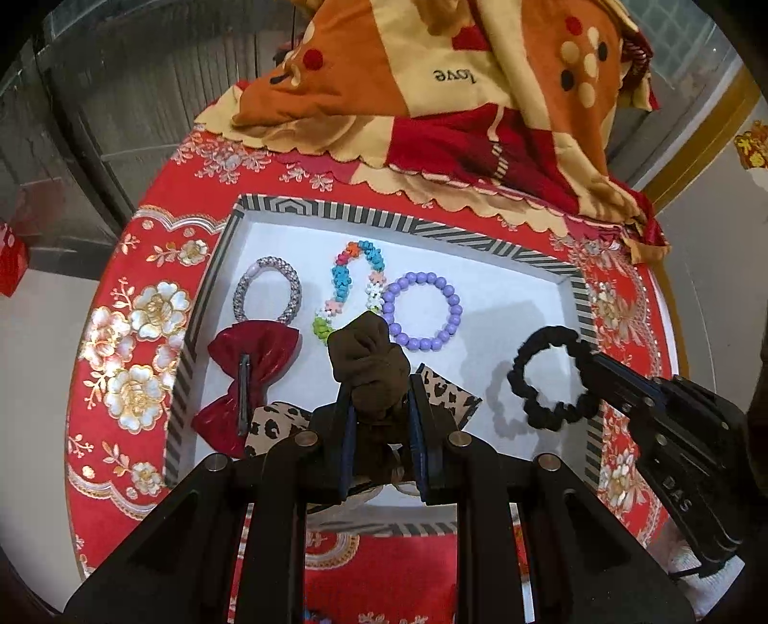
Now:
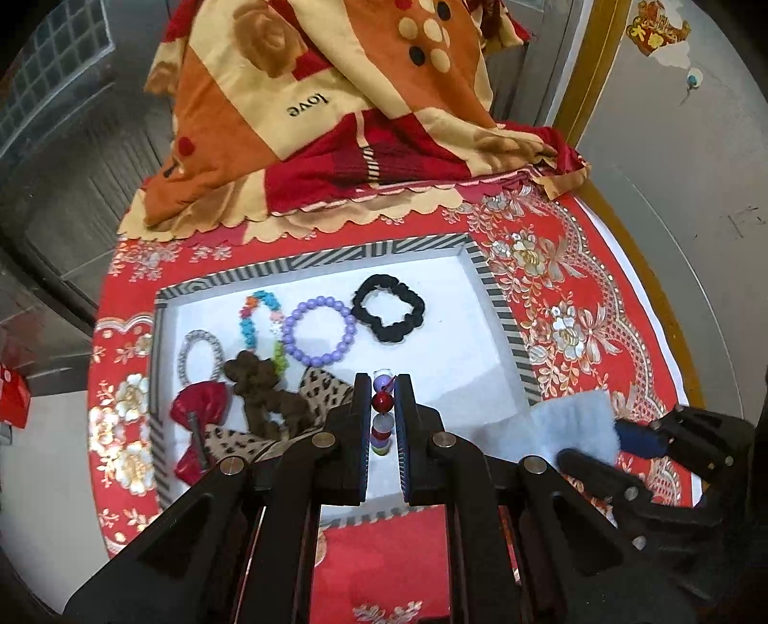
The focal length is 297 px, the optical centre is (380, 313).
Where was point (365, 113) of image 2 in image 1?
[506, 110]
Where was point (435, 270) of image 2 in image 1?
[535, 289]
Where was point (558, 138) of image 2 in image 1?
[650, 209]
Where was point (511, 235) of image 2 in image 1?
[599, 284]
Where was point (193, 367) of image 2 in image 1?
[254, 300]
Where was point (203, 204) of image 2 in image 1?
[312, 125]
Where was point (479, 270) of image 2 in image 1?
[578, 306]
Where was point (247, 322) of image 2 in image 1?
[343, 271]
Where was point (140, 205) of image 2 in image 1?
[232, 102]
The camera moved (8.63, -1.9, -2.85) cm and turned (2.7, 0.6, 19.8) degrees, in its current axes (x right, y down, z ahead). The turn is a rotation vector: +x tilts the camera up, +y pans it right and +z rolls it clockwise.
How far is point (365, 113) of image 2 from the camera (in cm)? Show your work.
Same point in image 1: (506, 110)
Lens distortion: too large to triangulate
Estimated depth ≈ 34.3 cm
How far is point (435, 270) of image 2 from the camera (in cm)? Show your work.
Same point in image 1: (535, 289)
Lens distortion: too large to triangulate
Estimated depth ≈ 30.6 cm
